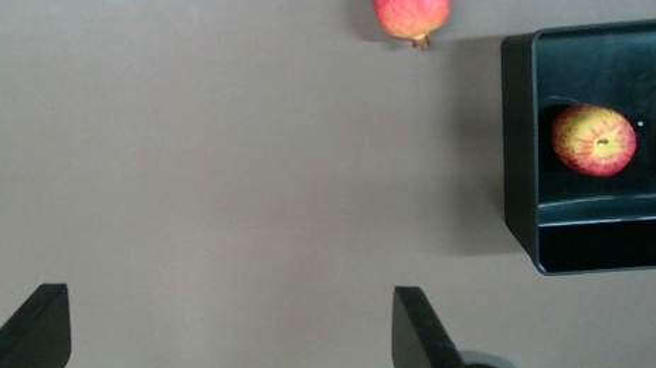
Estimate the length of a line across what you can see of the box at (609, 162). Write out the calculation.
Actual span ≈ 25.7 cm
Edges: (607, 25), (612, 270)
Span in pixels = √((612 - 607)² + (270 - 25)²) = 245 px
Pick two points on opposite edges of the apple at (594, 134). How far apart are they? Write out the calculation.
Actual span ≈ 6.9 cm
Edges: (585, 172), (601, 106)
Span in pixels = √((601 - 585)² + (172 - 106)²) = 68 px
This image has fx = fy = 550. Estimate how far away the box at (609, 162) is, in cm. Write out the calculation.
Depth = focal length · actual span / span in pixels = 550 · 25.7 / 245 = 57.7 cm
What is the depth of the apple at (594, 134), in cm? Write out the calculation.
Depth = focal length · actual span / span in pixels = 550 · 6.9 / 68 = 55.8 cm
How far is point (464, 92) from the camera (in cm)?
61.4
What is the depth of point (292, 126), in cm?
62.7
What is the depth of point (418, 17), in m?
0.54
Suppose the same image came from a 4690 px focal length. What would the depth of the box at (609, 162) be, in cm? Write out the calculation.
Depth = focal length · actual span / span in pixels = 4690 · 25.7 / 245 = 492.0 cm
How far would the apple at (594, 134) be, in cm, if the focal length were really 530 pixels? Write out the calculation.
Depth = focal length · actual span / span in pixels = 530 · 6.9 / 68 = 53.8 cm
